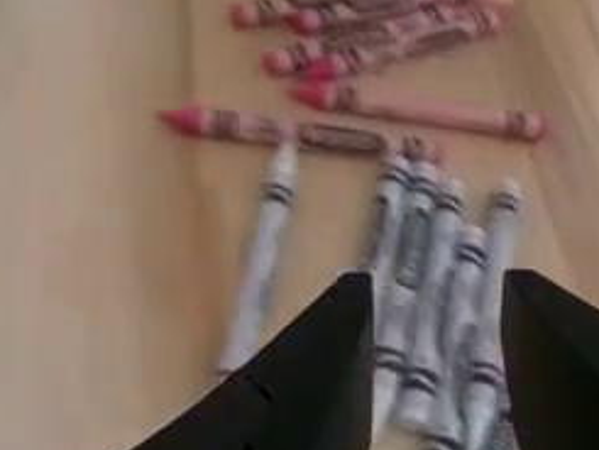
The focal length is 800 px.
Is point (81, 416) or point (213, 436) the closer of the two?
point (213, 436)

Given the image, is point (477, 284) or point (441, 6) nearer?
point (477, 284)

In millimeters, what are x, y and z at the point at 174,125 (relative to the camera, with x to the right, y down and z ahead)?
(-39, -32, 254)

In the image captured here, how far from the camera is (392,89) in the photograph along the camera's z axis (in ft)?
0.919

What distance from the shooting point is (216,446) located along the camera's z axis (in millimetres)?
63

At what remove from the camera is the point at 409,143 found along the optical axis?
26.0cm

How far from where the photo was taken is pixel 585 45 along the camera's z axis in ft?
1.019

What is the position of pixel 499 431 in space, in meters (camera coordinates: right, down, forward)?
(0.052, 0.053, 0.206)

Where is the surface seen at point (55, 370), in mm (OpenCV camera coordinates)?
(-60, 35, 205)

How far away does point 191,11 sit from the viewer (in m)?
0.286

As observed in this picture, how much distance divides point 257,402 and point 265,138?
190mm

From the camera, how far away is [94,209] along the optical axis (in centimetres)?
23.3

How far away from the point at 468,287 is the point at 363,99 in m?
0.078

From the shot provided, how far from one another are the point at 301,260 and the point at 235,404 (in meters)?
0.164

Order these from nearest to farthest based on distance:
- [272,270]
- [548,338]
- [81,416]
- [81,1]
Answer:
1. [548,338]
2. [81,416]
3. [272,270]
4. [81,1]

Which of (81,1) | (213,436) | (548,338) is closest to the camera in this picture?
(213,436)

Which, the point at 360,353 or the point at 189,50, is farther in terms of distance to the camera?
the point at 189,50

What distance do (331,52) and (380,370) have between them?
12.2cm

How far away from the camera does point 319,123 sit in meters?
0.266

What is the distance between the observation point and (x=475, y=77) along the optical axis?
0.290 metres

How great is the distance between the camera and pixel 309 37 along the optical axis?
286 millimetres

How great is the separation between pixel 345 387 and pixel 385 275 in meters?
0.155

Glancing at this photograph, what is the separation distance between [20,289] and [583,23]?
24.0 cm
